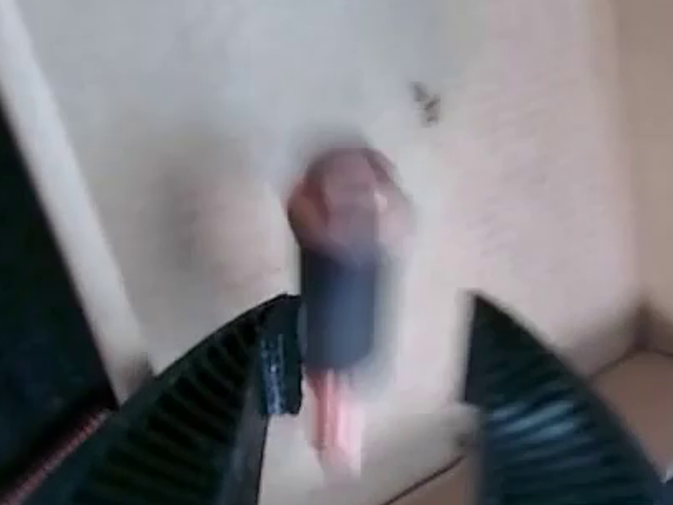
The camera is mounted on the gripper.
Pixel 402,103 sits 199 mm from the camera.
The distance from the camera to pixel 609,190 is 250 mm.
In the real scene, pixel 572,153 and pixel 158,45 are separated by 137 mm, point to point.
The vector from pixel 411,29 to pixel 306,497 has a length of 129 mm.
Pixel 429,351 lies at a distance from pixel 609,190 of about 85 mm.
Of pixel 572,153 and pixel 158,45, the one in front from the camera's view is pixel 158,45.
